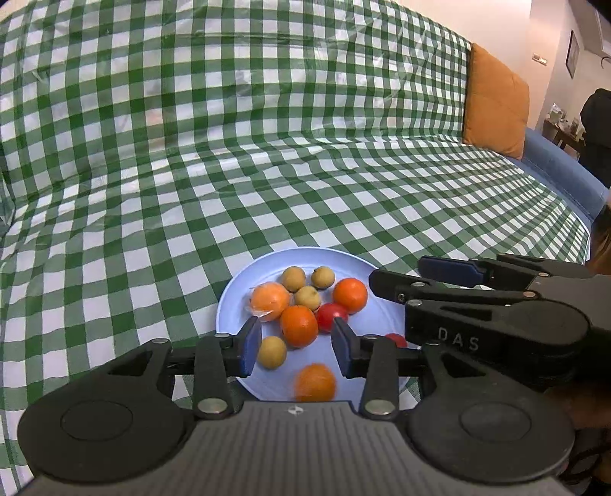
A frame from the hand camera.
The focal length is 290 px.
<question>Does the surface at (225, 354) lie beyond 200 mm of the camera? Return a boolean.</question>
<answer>false</answer>
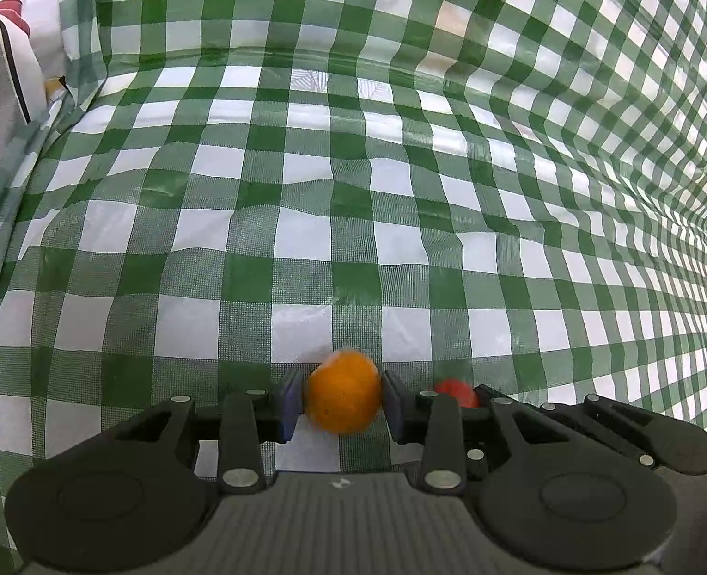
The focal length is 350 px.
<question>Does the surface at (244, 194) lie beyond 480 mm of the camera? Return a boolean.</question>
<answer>false</answer>
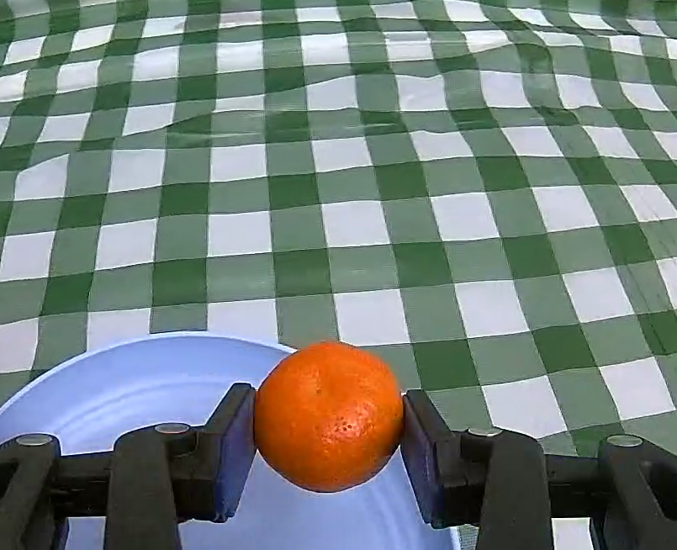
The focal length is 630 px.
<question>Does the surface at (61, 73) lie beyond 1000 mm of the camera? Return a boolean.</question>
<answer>false</answer>
